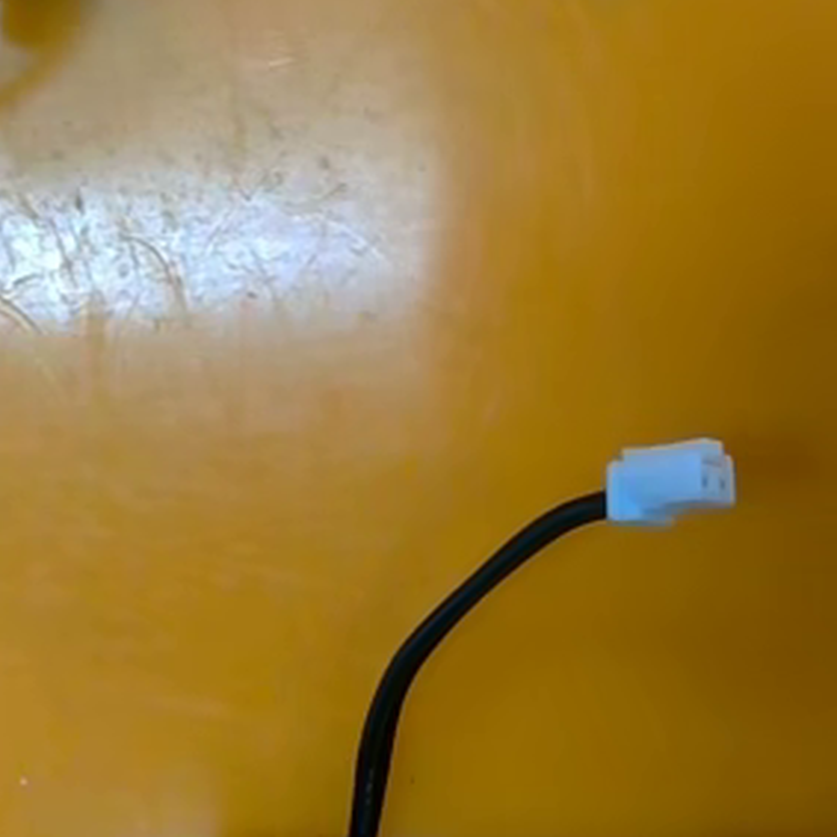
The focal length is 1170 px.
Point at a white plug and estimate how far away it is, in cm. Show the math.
Location: (666, 483)
Endpoints: (607, 492), (733, 474)
Size in the image = √((733 - 607)² + (492 - 474)²) = 127 px
True size ≈ 1.1 cm
Distance from the camera = focal length · true size / size in the image = 1170 · 1.1 / 127 = 10.1 cm
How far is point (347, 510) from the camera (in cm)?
10.7
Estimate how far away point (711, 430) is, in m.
0.105
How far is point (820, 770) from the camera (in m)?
0.109
